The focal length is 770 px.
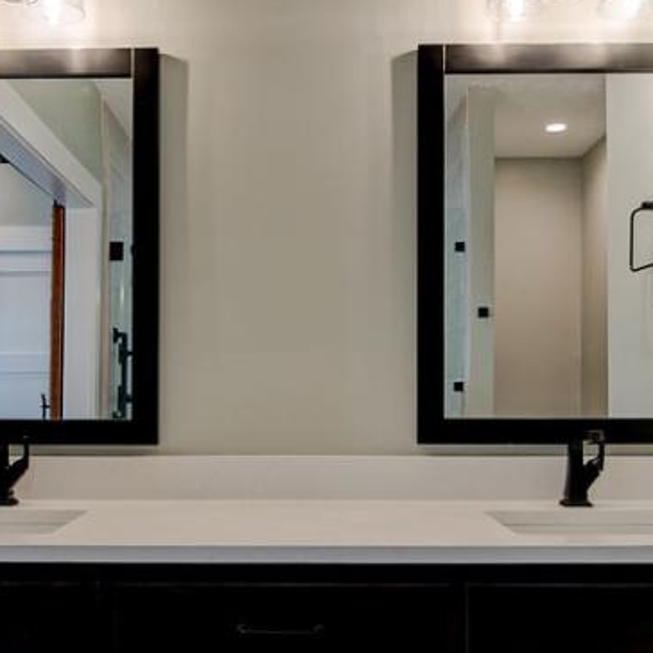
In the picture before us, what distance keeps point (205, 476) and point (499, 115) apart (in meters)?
1.07

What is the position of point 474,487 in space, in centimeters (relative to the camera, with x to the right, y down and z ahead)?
(33, 37, 177)

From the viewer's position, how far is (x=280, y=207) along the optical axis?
182 centimetres

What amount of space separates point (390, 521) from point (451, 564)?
257 mm

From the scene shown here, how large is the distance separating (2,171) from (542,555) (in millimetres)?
1408

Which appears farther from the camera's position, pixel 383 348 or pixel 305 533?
pixel 383 348

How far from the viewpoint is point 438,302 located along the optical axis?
71.2 inches

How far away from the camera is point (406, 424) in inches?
70.9

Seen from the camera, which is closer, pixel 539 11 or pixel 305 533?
pixel 305 533

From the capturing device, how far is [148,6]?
1823mm

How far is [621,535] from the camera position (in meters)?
1.54

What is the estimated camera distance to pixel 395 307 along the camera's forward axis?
1.82 metres

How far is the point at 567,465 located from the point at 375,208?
719 mm

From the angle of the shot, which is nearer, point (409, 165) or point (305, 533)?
point (305, 533)

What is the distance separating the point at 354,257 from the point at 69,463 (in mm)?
812

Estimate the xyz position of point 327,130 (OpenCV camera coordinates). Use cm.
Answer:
(0, -45, 184)

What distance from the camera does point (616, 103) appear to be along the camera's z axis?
1887mm

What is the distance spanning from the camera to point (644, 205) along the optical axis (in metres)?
1.87

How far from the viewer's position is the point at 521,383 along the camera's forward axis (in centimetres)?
182

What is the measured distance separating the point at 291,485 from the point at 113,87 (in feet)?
3.30

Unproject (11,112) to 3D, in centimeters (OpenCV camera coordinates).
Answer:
(-73, -50, 176)
